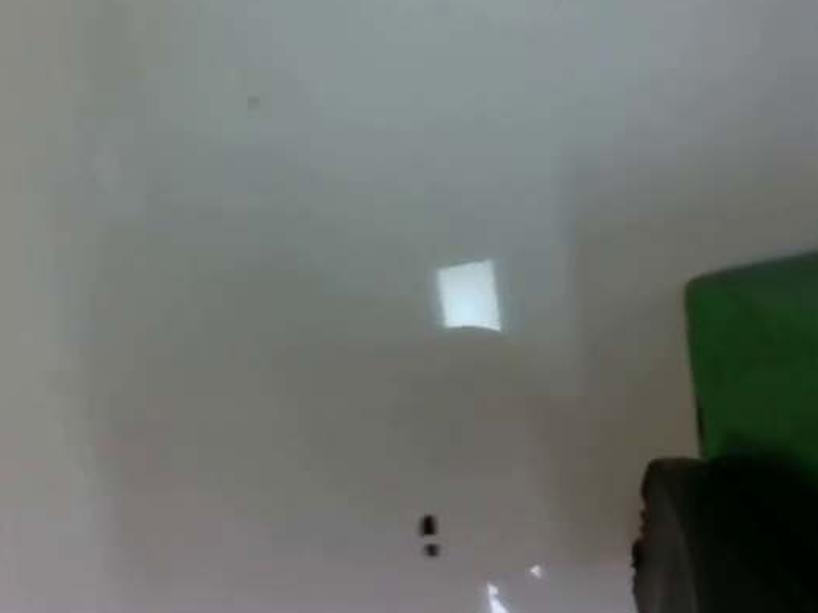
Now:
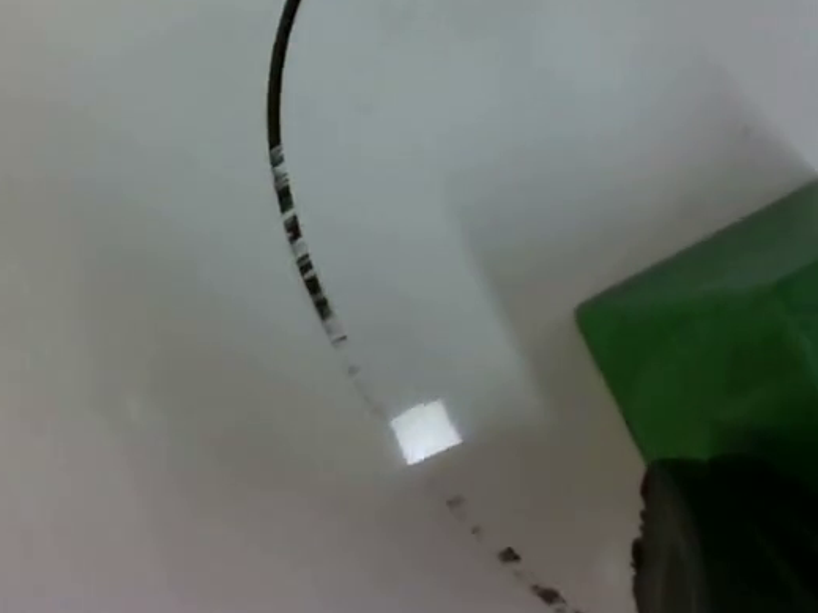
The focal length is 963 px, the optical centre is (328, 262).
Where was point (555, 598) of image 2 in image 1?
out of view
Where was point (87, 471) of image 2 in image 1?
out of view
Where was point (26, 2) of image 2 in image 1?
out of view
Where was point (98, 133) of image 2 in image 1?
out of view
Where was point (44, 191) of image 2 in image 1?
out of view
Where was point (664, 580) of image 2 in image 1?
on the gripper
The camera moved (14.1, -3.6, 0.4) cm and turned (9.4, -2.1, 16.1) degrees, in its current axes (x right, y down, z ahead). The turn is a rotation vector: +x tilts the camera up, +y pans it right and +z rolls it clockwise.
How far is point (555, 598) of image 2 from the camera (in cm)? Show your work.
Match in image 1: out of view, so can't triangulate
Depth ≈ 14.7 cm
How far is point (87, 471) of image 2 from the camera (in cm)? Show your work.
Match in image 1: out of view, so can't triangulate
Depth ≈ 14.0 cm
